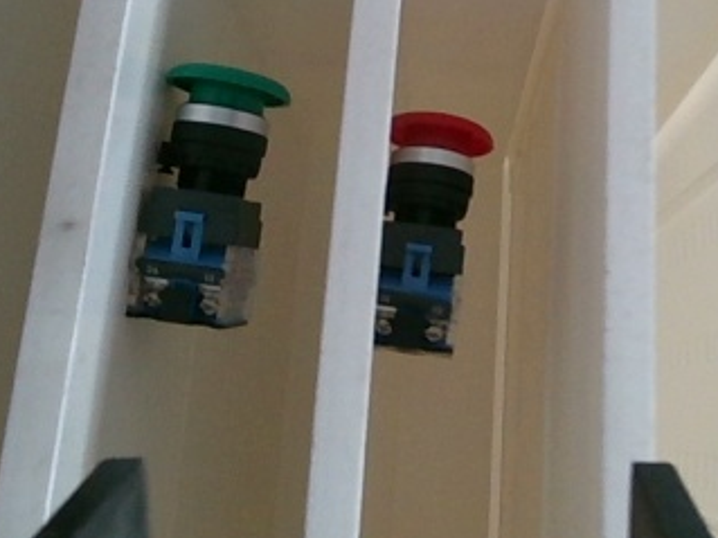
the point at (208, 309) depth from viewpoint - 26.2 centimeters
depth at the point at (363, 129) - 21.9 centimeters
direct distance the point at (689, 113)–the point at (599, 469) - 21.6 centimeters
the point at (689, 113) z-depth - 36.3 centimeters
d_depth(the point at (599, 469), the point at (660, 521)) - 7.2 centimeters
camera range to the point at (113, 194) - 22.5 centimeters
